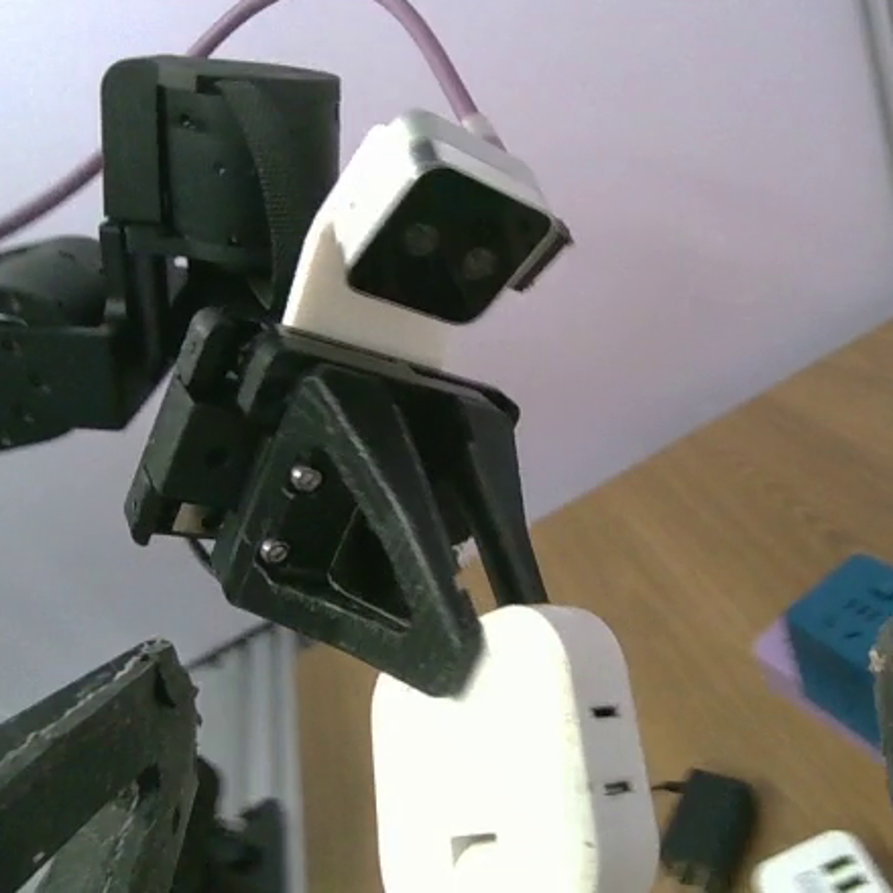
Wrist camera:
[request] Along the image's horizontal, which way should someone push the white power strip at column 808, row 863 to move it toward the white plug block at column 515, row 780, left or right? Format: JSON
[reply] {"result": "left"}
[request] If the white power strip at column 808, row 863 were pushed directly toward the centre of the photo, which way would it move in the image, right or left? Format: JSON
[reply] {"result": "left"}
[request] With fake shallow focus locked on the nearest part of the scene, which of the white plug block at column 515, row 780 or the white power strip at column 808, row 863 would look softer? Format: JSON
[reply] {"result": "the white power strip"}
